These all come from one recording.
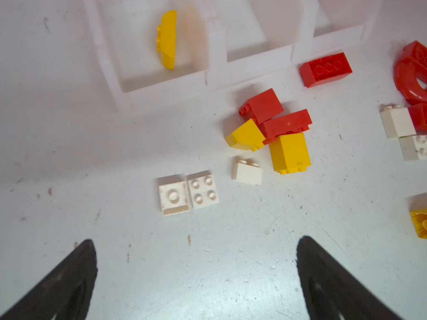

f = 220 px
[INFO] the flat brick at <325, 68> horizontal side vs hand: Right
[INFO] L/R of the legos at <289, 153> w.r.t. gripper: Right
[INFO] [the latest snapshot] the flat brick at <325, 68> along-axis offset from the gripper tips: 0.249 meters
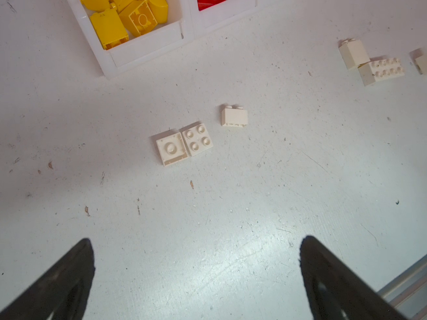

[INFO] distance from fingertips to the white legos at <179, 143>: 0.186 meters
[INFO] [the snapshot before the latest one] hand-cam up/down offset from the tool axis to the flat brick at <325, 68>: Up: 0.018 meters
